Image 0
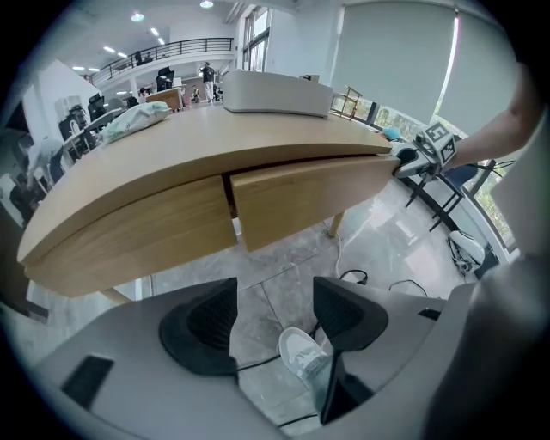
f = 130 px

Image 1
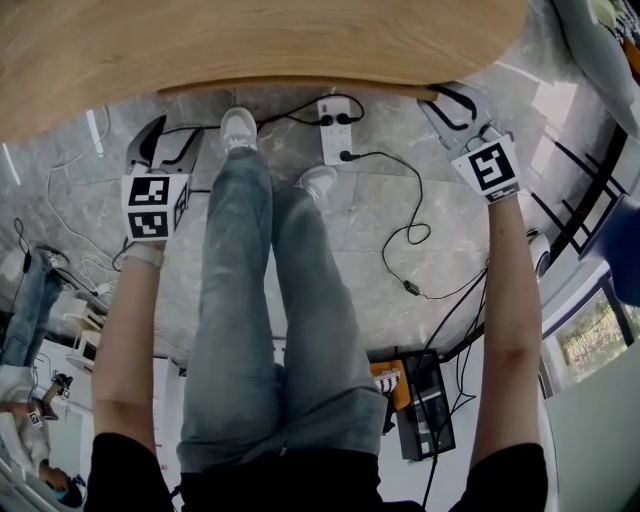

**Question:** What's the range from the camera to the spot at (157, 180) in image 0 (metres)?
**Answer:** About 0.070 m

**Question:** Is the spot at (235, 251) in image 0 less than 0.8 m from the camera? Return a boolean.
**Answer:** True

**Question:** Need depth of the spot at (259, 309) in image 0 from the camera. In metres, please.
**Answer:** About 0.382 m

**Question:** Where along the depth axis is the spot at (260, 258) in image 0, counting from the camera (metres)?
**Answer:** About 0.508 m

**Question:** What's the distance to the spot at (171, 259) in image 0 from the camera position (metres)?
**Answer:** About 0.138 m

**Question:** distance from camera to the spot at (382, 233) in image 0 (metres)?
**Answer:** About 0.653 m

